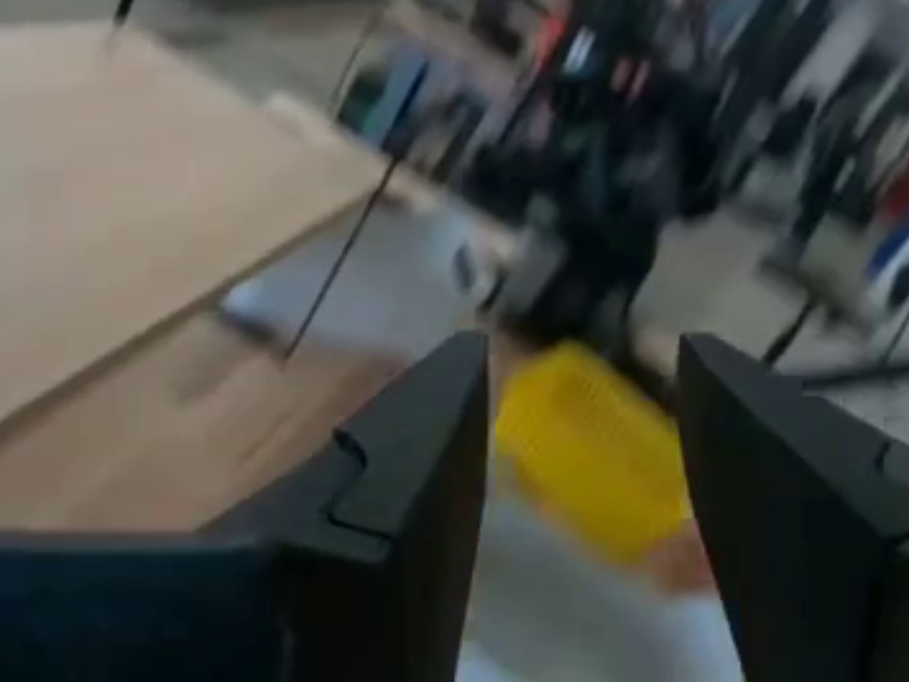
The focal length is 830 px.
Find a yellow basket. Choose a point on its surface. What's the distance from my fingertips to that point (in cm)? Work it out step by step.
Where the fingertips would meet: pixel (598, 374), depth ~ 11.0 cm
Yellow basket: pixel (585, 438), depth ~ 57.8 cm
Forward = object depth - fingertip depth = 57.8 - 11.0 = 46.8 cm
Right of the fingertips ~ 3.5 cm
Down from the fingertips ~ 12.7 cm
Total distance = sqrt(forward**2 + right**2 + down**2) = sqrt(46.8**2 + 3.5**2 + 12.7**2) = 48.6 cm
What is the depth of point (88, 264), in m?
0.31
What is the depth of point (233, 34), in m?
3.54
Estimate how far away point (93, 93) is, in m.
0.42
